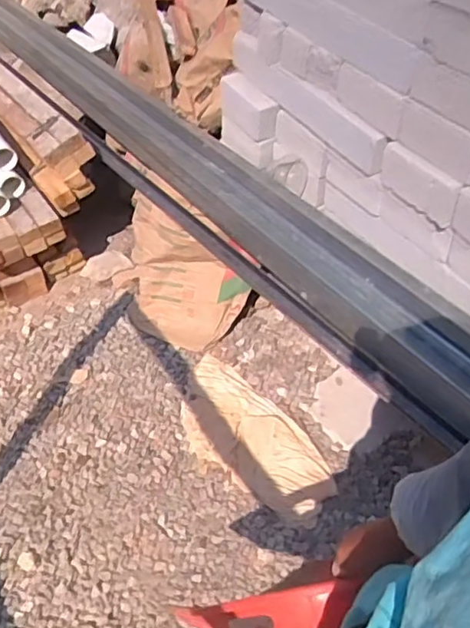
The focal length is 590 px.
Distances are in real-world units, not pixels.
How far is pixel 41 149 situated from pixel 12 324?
529 mm

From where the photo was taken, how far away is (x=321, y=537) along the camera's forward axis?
4.186ft

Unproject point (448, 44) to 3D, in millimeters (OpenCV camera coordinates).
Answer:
(335, -422, 928)

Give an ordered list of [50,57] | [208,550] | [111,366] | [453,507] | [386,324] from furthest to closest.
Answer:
1. [50,57]
2. [111,366]
3. [208,550]
4. [386,324]
5. [453,507]

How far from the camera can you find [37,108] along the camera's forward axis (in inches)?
67.98

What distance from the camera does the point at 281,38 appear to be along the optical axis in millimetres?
1263

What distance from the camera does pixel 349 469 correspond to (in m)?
1.38

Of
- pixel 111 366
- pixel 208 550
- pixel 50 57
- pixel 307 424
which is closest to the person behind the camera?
pixel 208 550

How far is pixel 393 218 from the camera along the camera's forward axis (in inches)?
48.45

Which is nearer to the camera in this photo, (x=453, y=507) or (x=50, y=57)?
(x=453, y=507)

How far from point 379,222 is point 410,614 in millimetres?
1010

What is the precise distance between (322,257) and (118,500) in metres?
0.72

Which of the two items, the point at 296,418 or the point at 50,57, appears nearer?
the point at 296,418

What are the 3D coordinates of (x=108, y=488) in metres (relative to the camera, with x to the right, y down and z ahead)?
(-0.297, 0.409, 1.389)

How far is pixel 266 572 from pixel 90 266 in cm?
108.6

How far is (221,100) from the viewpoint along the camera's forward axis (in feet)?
4.98

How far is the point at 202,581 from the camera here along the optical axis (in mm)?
1245

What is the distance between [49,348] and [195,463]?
582 mm

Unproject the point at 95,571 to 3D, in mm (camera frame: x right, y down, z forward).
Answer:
(-297, 546, 1262)

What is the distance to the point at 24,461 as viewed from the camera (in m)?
1.45

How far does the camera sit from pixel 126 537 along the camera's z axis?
131.0 cm

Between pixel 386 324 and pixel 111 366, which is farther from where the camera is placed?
pixel 111 366

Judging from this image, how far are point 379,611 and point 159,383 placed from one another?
1.19 meters
